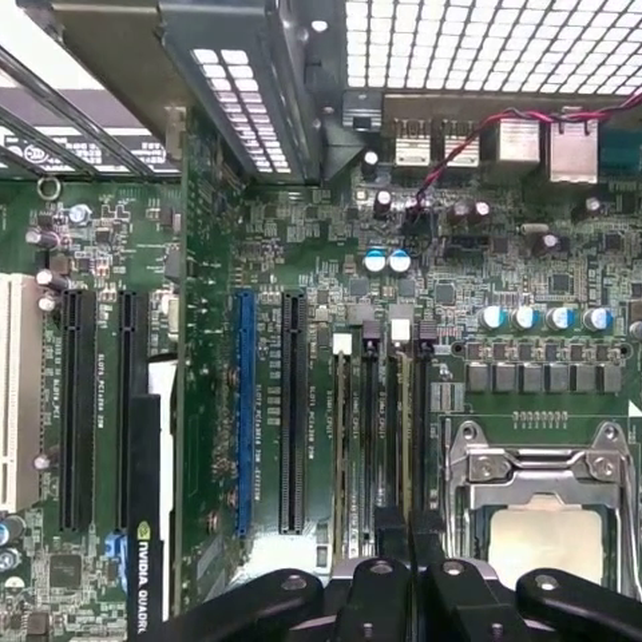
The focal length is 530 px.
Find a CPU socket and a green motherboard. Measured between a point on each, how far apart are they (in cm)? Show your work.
CPU socket: at (542, 514), depth ≈ 19.9 cm
Green motherboard: at (349, 268), depth ≈ 20.6 cm
Difference in the image plane ≈ 11.9 cm
Depth difference = 20.6 - 19.9 = 0.7 cm
Straight-line distance = √(difference in the image plane² + depth difference²) = √(11.9² + 0.7²) = 11.9 cm
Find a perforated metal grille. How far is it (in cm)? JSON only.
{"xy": [508, 40], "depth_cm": 14.2}
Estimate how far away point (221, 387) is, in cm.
16.6
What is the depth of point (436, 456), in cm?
20.5
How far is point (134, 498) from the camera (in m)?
0.13
